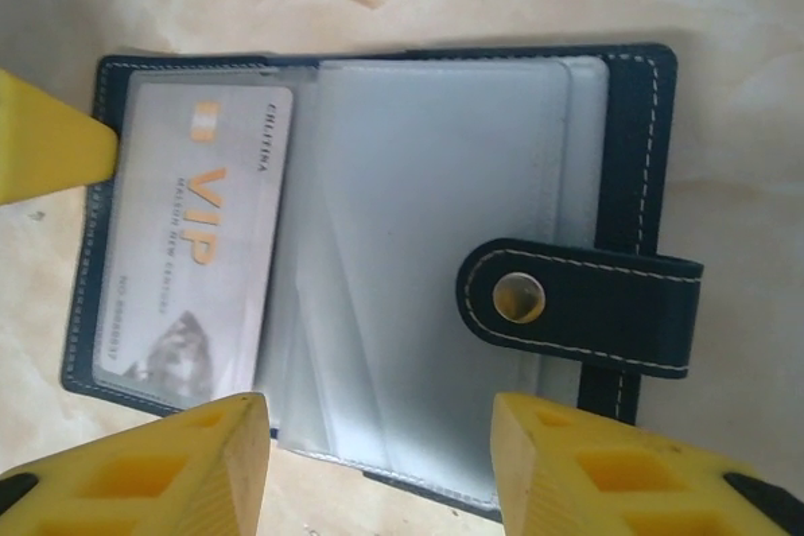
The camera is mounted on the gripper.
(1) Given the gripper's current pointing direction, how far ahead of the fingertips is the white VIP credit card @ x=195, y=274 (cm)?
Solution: ~5.4 cm
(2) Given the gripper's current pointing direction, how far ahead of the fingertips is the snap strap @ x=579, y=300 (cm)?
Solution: ~1.1 cm
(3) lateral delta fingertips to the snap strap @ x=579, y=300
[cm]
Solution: right by 3.6 cm
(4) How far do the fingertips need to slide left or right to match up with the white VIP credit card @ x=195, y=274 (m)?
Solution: left by 0.050 m
